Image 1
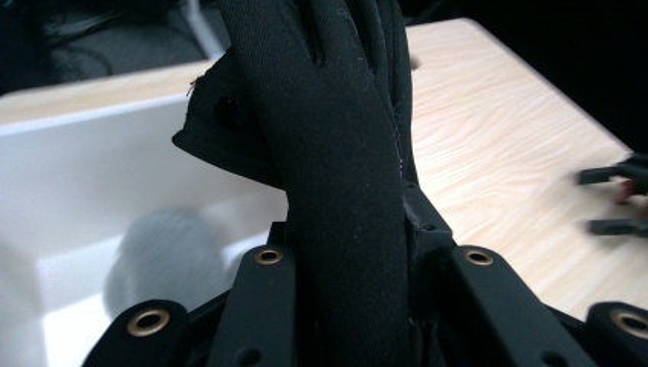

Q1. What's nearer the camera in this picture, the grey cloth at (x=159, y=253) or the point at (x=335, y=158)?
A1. Of the point at (x=335, y=158) and the grey cloth at (x=159, y=253), the one nearer the lens is the point at (x=335, y=158).

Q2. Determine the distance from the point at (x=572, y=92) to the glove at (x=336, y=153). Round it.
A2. The glove at (x=336, y=153) lies at a distance from the point at (x=572, y=92) of about 88 centimeters.

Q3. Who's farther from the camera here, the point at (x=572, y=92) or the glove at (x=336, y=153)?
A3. Of the point at (x=572, y=92) and the glove at (x=336, y=153), the more distant from the viewpoint is the point at (x=572, y=92).

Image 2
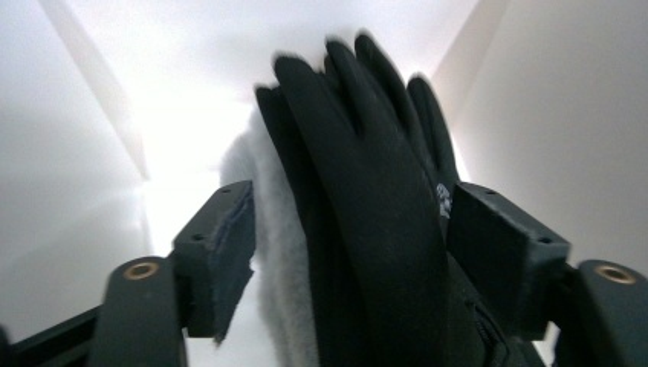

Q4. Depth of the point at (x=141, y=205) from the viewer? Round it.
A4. From the viewpoint of this photo, the point at (x=141, y=205) is 20 centimeters away.

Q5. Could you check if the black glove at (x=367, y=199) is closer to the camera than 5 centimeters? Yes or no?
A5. no

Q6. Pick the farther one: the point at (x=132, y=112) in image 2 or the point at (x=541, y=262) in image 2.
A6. Of the pair the point at (x=132, y=112) in image 2 and the point at (x=541, y=262) in image 2, the one farther out is the point at (x=132, y=112) in image 2.

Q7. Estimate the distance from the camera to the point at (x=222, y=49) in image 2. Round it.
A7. The distance from the camera to the point at (x=222, y=49) in image 2 is 19 centimeters.

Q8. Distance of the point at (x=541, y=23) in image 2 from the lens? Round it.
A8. The camera is separated from the point at (x=541, y=23) in image 2 by 17 centimeters.

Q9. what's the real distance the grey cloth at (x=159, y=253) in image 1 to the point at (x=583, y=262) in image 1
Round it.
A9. The grey cloth at (x=159, y=253) in image 1 and the point at (x=583, y=262) in image 1 sit about 47 centimeters from each other.

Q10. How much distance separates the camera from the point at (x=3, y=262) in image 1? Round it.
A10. The point at (x=3, y=262) in image 1 lies at roughly 26 centimeters from the camera.

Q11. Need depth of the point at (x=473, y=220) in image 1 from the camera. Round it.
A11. The image puts the point at (x=473, y=220) in image 1 at a depth of 40 centimeters.

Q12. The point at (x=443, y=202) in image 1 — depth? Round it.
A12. The point at (x=443, y=202) in image 1 appears at a camera distance of 41 centimeters.

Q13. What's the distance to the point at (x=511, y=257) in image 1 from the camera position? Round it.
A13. The point at (x=511, y=257) in image 1 lies at roughly 38 centimeters from the camera.

